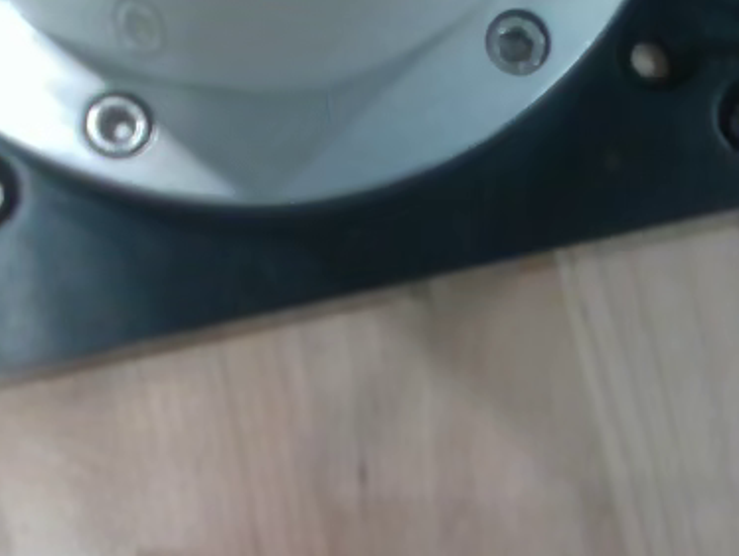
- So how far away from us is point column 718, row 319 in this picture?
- The depth of point column 718, row 319 is 17.7 cm.
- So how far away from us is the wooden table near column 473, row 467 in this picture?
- The depth of the wooden table near column 473, row 467 is 17.4 cm.
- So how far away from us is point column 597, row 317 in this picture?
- The depth of point column 597, row 317 is 17.7 cm.
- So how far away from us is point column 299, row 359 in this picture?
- The depth of point column 299, row 359 is 17.5 cm.
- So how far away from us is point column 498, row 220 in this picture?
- The depth of point column 498, row 220 is 17.2 cm.
